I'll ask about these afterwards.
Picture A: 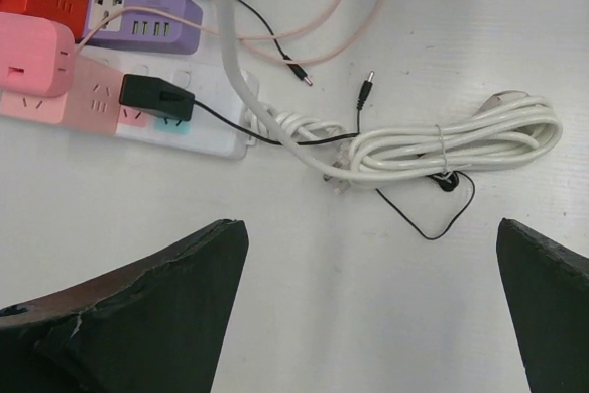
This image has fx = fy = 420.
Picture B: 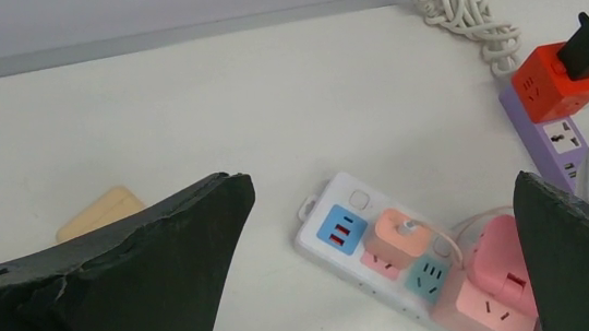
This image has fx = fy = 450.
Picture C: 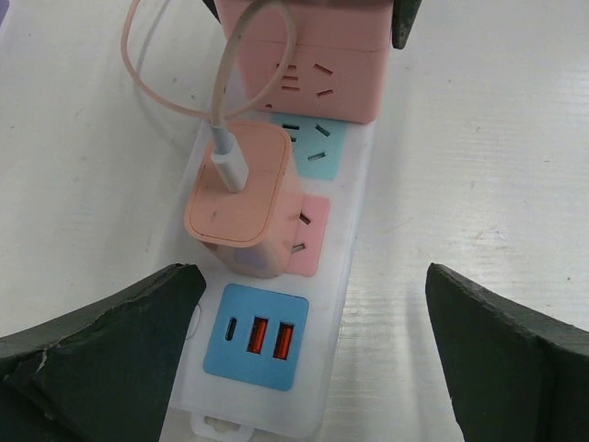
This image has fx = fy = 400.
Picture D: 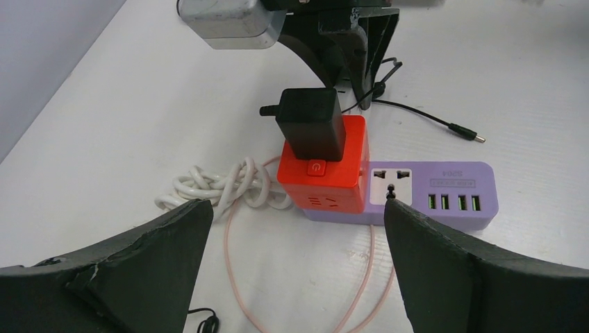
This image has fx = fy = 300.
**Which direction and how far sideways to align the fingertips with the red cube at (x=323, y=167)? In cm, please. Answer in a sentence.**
The horizontal offset in the image from the tool tip to the red cube at (x=323, y=167) is 1.8 cm to the right.

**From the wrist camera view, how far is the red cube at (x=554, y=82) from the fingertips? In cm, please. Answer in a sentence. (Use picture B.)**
The distance from the fingertips to the red cube at (x=554, y=82) is 33.4 cm.

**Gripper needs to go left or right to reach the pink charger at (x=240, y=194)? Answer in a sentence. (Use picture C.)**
In the photo, the pink charger at (x=240, y=194) is found to the left of the gripper.

